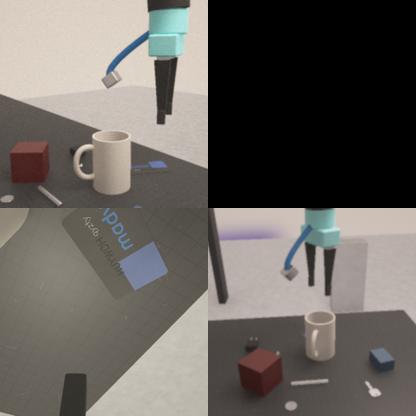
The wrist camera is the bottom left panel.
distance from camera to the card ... 17.9 centimetres
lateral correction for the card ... left by 1.3 centimetres
